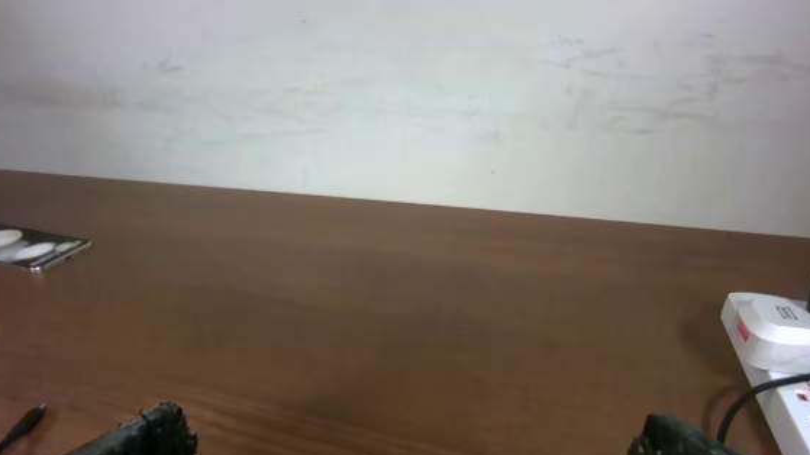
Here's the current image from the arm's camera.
adapter visible? True or false? -> True.
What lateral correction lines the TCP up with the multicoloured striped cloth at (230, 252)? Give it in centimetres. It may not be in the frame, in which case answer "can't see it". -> can't see it
